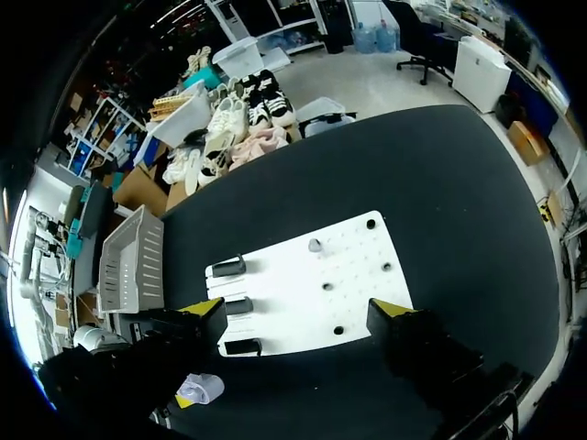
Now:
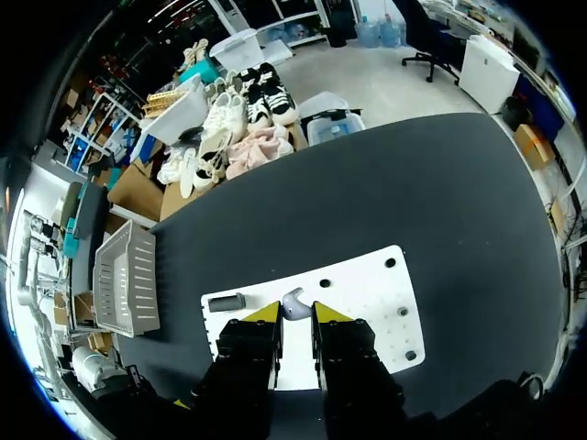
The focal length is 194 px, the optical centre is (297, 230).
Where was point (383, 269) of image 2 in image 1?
[365, 229]
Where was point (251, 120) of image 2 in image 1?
[252, 123]
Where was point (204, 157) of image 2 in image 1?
[208, 155]
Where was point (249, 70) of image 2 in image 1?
[250, 76]
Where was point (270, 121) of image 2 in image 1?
[269, 123]
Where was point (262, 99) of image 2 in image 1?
[262, 103]
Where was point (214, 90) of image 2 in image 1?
[217, 95]
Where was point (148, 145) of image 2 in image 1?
[152, 149]
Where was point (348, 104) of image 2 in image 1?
[344, 108]
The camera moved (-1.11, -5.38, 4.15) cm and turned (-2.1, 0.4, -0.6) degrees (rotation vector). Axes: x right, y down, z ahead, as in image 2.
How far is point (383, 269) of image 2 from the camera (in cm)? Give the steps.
In image 1: (365, 229)
Lens distortion: too large to triangulate
Depth ≈ 20.9 cm
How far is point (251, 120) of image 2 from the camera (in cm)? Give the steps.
In image 1: (252, 123)
Lens distortion: too large to triangulate
Depth ≈ 65.0 cm
